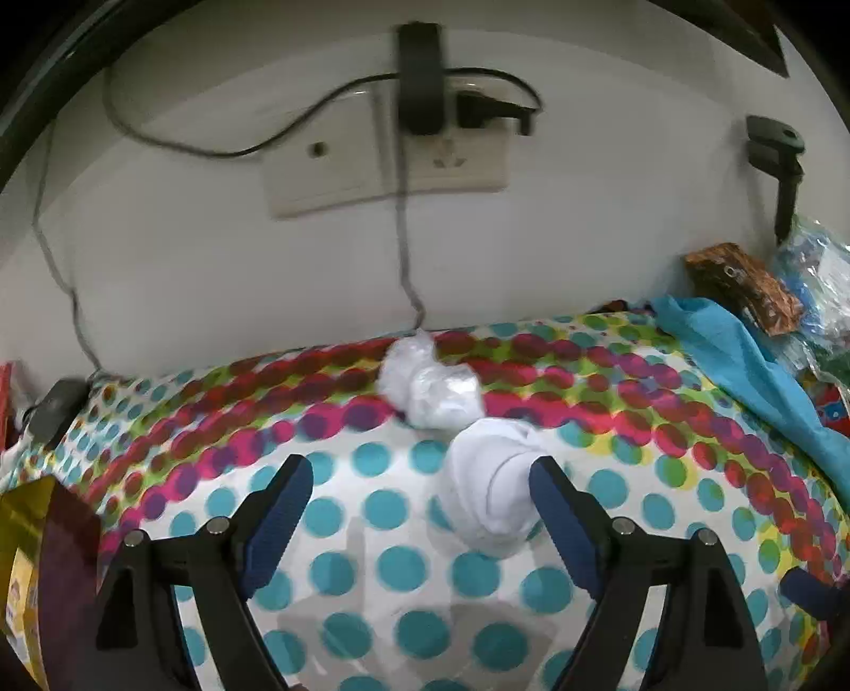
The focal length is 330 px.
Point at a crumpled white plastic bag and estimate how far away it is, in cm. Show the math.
Position in the image: (430, 388)
Endpoints: (404, 414), (454, 365)
Size in pixels = √((454 − 404)² + (414 − 365)²) = 70 px
Real size ≈ 3.9 cm
Depth = focal length × real size ÷ size in pixels = 330 × 3.9 ÷ 70 = 18.4 cm
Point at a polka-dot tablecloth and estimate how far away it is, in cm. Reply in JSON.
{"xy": [341, 574], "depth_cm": 13.1}
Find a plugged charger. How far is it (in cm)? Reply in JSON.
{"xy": [419, 101], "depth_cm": 12.7}
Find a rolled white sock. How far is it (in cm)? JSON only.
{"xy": [487, 494], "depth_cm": 12.2}
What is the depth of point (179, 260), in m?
0.207
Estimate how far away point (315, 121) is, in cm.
16.1
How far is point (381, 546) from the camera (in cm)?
14.2
